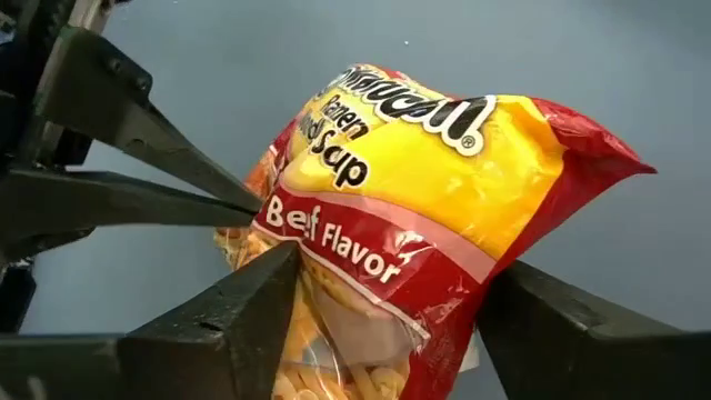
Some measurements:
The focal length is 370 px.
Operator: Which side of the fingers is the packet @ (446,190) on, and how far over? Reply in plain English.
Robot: The lateral shift required before the jaws line up with the packet @ (446,190) is 1.0cm right.
